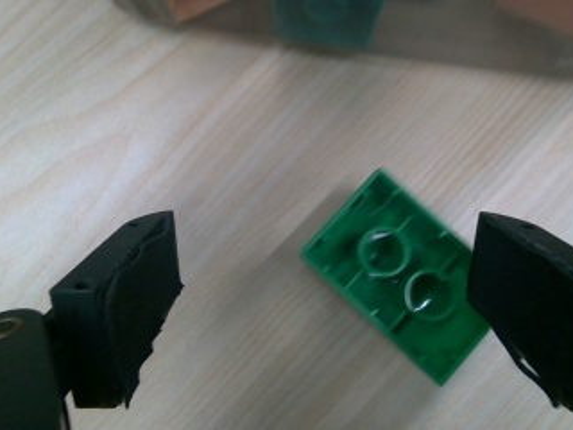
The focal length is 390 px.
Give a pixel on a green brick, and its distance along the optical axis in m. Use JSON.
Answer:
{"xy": [398, 273], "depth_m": 0.103}

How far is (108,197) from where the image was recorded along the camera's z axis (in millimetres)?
130

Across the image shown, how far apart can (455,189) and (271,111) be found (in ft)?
0.219

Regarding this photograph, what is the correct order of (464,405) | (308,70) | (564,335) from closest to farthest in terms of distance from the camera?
(564,335)
(464,405)
(308,70)

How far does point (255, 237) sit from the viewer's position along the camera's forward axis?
0.126m

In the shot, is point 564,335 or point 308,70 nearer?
point 564,335

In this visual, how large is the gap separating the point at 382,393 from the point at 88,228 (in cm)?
10.7

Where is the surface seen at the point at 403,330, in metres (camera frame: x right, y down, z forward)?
(0.031, 0.030, 0.102)

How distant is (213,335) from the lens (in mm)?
121

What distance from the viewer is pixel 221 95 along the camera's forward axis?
0.135m

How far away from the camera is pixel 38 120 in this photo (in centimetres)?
13.5

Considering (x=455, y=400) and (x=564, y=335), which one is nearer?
(x=564, y=335)

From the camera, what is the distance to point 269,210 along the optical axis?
0.418 feet

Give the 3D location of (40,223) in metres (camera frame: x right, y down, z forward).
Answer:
(-0.082, 0.003, 0.129)

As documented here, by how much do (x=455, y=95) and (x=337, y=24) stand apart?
0.047 metres

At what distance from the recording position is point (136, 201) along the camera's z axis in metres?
0.129

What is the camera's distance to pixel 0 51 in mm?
140

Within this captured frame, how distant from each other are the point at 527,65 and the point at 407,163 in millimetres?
56
